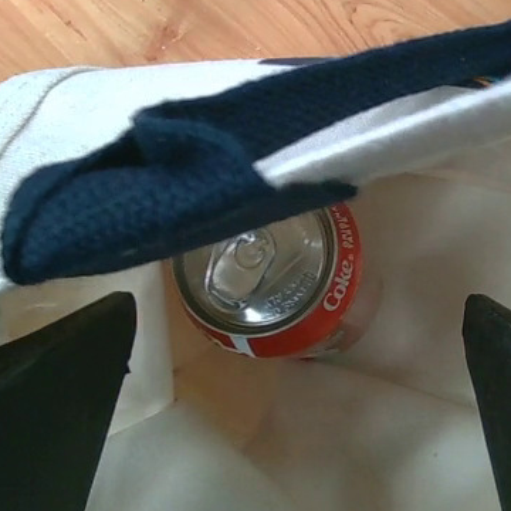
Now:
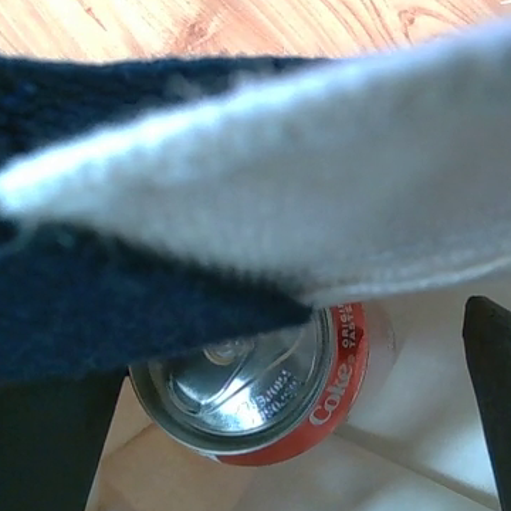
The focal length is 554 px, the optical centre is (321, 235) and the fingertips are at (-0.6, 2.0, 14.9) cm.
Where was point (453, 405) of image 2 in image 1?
[436, 327]
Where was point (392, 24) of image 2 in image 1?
[338, 14]
